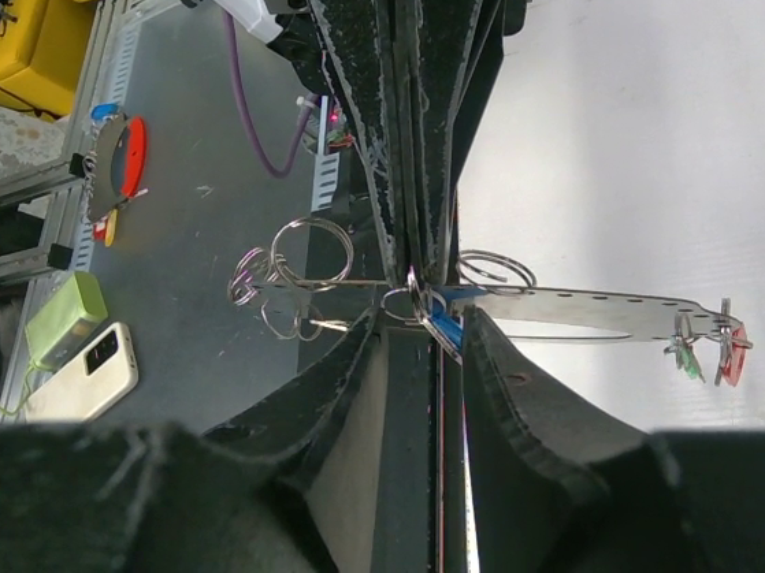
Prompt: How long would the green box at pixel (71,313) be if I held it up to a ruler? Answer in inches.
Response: Around 4 in long.

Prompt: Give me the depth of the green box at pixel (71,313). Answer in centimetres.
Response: Around 64 cm.

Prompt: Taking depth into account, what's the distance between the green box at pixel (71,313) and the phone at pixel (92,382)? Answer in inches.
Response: Best guess: 3 in.

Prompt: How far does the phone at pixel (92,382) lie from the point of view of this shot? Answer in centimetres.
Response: The camera is 62 cm from the phone at pixel (92,382).

